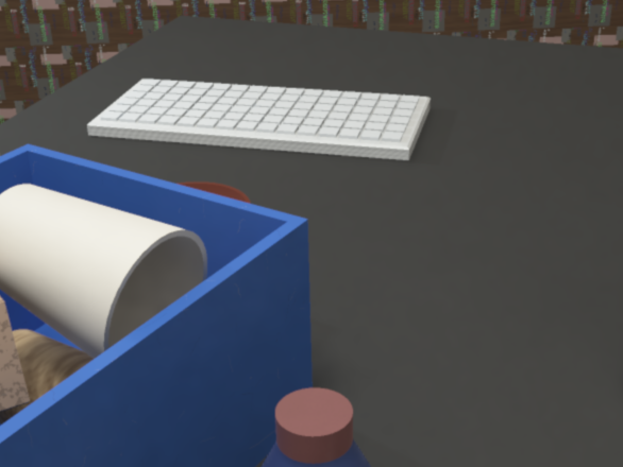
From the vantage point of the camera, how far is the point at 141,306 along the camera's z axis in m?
0.486

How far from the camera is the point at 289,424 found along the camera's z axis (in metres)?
0.374

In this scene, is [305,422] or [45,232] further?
[45,232]

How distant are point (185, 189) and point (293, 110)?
1.330ft

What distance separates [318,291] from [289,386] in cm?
15.1

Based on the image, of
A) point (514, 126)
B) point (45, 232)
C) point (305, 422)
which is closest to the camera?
point (305, 422)

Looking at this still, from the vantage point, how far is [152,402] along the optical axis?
0.422m

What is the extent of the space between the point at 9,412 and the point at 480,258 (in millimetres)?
345

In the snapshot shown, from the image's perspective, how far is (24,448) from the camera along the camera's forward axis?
0.360 meters

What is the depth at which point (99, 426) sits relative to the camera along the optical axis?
1.294ft

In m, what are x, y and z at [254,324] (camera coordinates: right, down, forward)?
(-0.027, 0.044, 0.478)

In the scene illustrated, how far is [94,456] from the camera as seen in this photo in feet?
1.300

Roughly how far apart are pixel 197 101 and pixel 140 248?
21.76 inches

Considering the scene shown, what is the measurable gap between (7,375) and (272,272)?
0.134 metres

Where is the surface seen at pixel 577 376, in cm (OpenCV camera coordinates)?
(15.5, 8.3, 57.7)

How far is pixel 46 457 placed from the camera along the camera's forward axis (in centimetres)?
37.2

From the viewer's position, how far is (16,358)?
415 millimetres

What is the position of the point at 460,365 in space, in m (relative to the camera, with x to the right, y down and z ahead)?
(0.089, 0.079, 0.589)

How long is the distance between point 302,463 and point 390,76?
28.82 inches

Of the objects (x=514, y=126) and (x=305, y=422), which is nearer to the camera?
(x=305, y=422)

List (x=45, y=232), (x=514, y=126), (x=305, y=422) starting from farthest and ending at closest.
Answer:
(x=514, y=126)
(x=45, y=232)
(x=305, y=422)

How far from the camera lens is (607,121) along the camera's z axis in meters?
0.929
